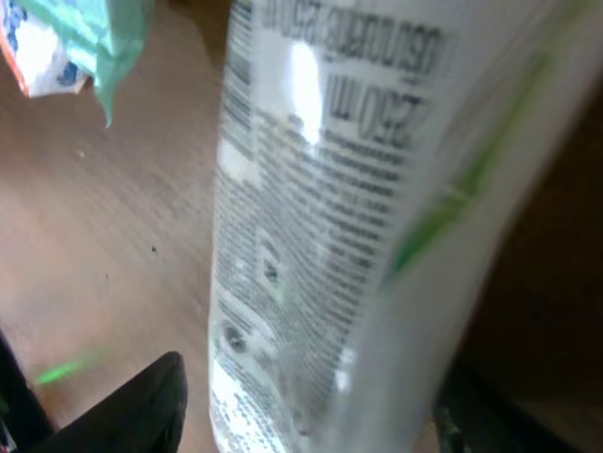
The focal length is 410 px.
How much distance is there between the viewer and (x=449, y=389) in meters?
0.082

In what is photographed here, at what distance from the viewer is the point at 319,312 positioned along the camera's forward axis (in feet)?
0.278

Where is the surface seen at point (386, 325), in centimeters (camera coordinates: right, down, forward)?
(1.7, 2.0, 8.1)

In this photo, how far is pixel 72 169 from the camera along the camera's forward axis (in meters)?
0.217

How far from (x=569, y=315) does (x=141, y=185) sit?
156 millimetres

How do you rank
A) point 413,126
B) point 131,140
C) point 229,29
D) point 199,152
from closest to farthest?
point 413,126, point 229,29, point 199,152, point 131,140

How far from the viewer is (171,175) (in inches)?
6.07

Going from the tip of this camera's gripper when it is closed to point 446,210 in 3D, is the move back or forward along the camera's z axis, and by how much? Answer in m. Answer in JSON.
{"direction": "back", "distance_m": 0.022}

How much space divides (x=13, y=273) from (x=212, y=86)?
334mm

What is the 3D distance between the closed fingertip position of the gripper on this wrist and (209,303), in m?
0.073

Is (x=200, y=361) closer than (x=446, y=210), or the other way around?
(x=446, y=210)

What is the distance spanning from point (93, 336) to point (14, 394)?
0.883 ft

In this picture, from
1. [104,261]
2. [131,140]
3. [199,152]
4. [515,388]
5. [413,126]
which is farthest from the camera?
[104,261]

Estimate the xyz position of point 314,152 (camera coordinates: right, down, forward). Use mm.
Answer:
(2, -13, 71)

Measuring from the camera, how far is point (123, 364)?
0.234 meters

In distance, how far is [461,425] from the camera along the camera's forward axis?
0.075 metres

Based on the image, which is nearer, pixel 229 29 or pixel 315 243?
pixel 315 243

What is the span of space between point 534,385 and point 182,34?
0.136 metres

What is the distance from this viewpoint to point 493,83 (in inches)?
2.47

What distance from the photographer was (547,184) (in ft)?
0.239

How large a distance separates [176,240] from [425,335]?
11.0 cm

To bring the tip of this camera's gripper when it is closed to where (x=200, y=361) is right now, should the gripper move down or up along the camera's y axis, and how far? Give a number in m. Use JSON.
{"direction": "down", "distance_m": 0.023}

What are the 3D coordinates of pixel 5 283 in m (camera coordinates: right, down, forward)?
(-0.282, 0.054, 0.391)

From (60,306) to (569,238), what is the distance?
312mm

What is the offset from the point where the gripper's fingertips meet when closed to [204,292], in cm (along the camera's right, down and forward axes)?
(-3.9, -0.9, 6.4)

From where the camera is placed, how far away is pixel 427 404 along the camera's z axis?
0.092m
